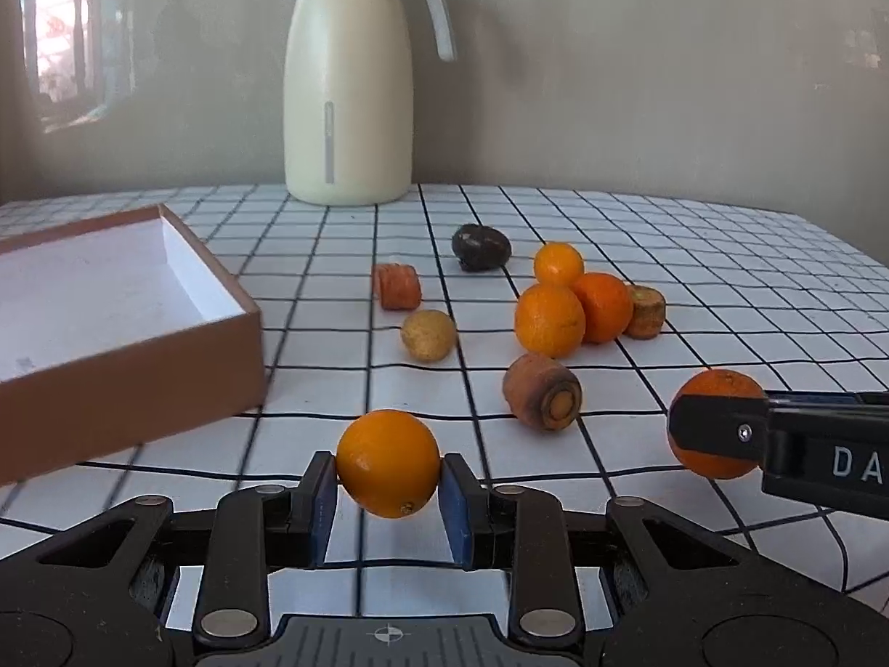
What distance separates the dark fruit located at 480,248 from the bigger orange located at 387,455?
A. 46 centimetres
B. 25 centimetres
B. 25 centimetres

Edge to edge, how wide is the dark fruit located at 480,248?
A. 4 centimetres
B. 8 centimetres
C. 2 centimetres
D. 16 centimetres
A. 4 centimetres

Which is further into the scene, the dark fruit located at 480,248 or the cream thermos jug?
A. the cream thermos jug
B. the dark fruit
A. the cream thermos jug

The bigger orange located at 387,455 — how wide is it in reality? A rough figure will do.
3 centimetres

